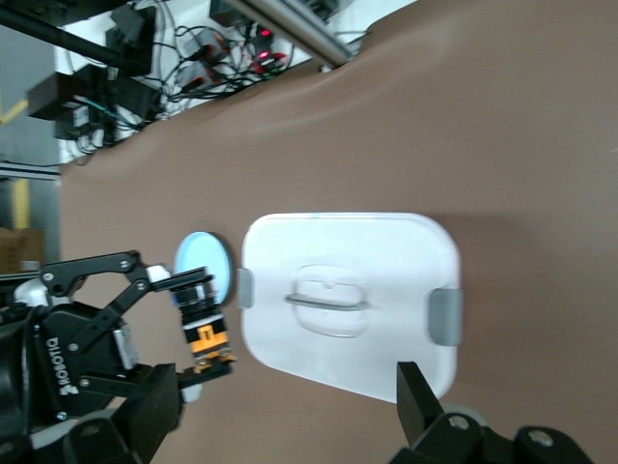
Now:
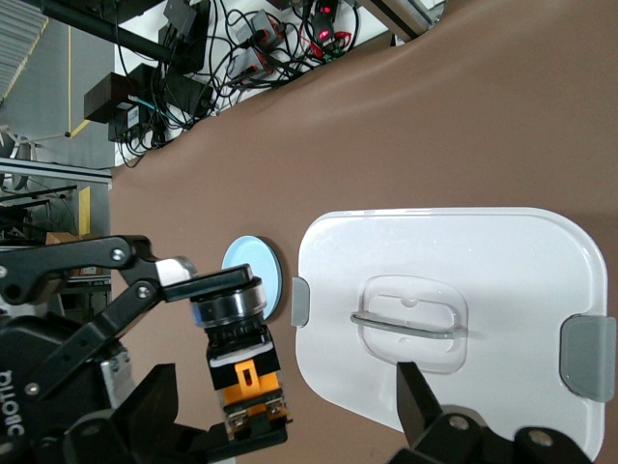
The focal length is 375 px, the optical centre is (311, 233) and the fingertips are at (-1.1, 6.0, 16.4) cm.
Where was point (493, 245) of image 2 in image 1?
[386, 241]
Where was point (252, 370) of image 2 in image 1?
[210, 331]
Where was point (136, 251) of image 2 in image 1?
[136, 261]
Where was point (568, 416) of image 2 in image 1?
[432, 358]
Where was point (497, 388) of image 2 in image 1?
[388, 344]
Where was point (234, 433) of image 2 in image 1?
[200, 369]
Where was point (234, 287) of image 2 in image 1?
[197, 281]
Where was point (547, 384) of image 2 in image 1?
[418, 338]
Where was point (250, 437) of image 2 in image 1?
[210, 371]
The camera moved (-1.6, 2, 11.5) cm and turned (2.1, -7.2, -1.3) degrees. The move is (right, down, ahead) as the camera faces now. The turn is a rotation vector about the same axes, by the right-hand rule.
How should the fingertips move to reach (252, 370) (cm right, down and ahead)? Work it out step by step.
Same point in image 1: (210, 331)
Lens distortion: small
Corrected for the turn = (210, 331) rotated by (-2.1, 7.2, 1.3) degrees = (256, 341)
Shift in y = 341 - 370 = -29 px
Pixels from centre = 341 - 233 = 108 px
Depth = (focal length * move down - pixels from centre * move ahead) / shift = (375 * 2 - 108 * 11.5) / (-29) = (750 - 1242) / (-29) = -492 / (-29) = 17.0 cm
Right of the camera = (x - centre x) * depth / focal length = (252 - 311) * 17.0 / 375 = -2.7 cm
Down from the camera = (y - centre y) * depth / focal length = (370 - 233) * 17.0 / 375 = 6.2 cm
From the fingertips = (right, down, depth) - fingertips = (-2.7, 6.2, 17.0) - (-1.1, 6.0, 16.4) = (-1.6, 0.2, 0.6) cm
Between the fingers? maybe
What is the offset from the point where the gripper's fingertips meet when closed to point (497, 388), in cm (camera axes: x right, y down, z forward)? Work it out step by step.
Same point in image 1: (388, 344)
Lens distortion: small
Corrected for the turn = (388, 344) rotated by (-2.1, 7.2, 1.3) degrees = (437, 366)
Shift in x = 437 - 497 = -60 px
Pixels from centre = 437 - 311 = 126 px
Depth = (focal length * move right - pixels from centre * move ahead) / shift = (375 * (-1.6) - 126 * 11.5) / (-60) = (-600 - 1449) / (-60) = -2049 / (-60) = 34.1 cm
Right of the camera ≈ 17.1 cm
Down from the camera ≈ 14.3 cm
From the fingertips = (right, down, depth) - fingertips = (17.1, 14.3, 34.1) - (-1.1, 6.0, 16.4) = (18.2, 8.3, 17.7) cm
Between the fingers? no
